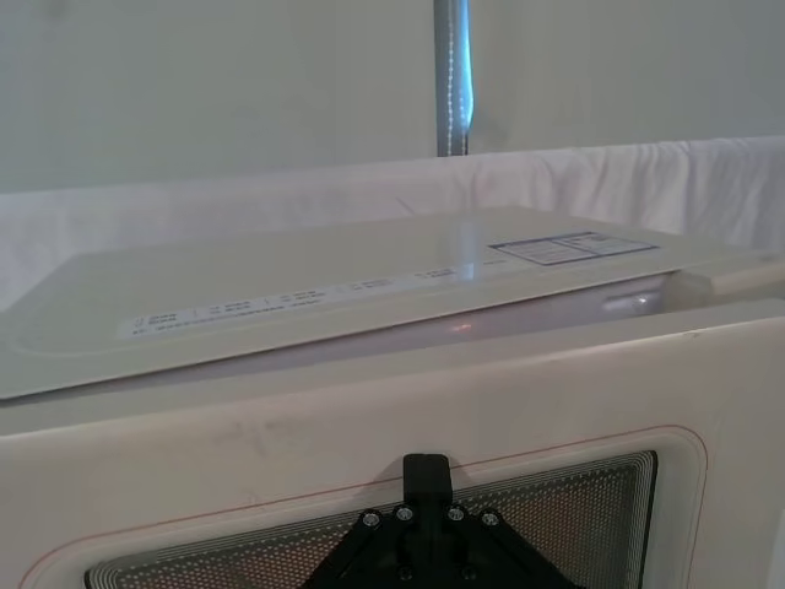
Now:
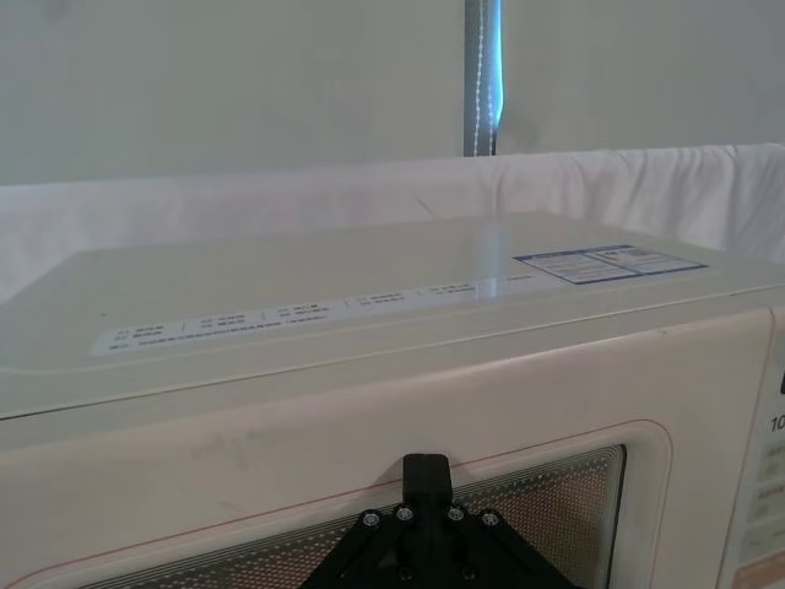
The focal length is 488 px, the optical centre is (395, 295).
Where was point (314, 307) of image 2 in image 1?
[312, 293]
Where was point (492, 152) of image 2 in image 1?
[465, 152]
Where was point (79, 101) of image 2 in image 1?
[59, 110]
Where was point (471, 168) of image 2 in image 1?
[446, 168]
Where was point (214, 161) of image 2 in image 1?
[195, 167]
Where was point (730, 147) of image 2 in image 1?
[684, 143]
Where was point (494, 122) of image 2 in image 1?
[466, 123]
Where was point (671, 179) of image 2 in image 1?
[632, 174]
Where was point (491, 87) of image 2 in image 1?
[461, 90]
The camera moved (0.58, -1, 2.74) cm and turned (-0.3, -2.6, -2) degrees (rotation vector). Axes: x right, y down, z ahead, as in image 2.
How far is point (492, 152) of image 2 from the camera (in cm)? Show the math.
Same point in image 1: (465, 152)
Lens distortion: small
Without the rotation = (465, 152) rotated by (0.3, 2.6, 2) degrees = (493, 151)
Disparity in x = 493 - 492 = 1 px, too small to triangulate
Depth by eye ≈ 78.1 cm
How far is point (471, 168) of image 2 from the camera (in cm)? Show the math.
Same point in image 1: (446, 168)
Lens distortion: small
Without the rotation = (446, 168) rotated by (0.3, 2.6, 2) degrees = (473, 167)
Disparity in x = 473 - 471 = 2 px, too small to triangulate
Depth by eye ≈ 54.2 cm
